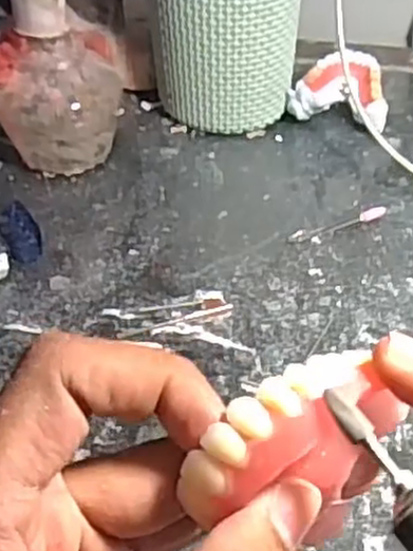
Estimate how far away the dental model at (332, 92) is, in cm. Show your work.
Opposite edges: (286, 106), (388, 106)
Actual size ~ 6.7 cm
Size in pixels = 388 - 286 = 102 px
Focal length ~ 760 px
Depth = focal length * actual size / size in pixels = 760 * 6.7 / 102 = 49.9 cm
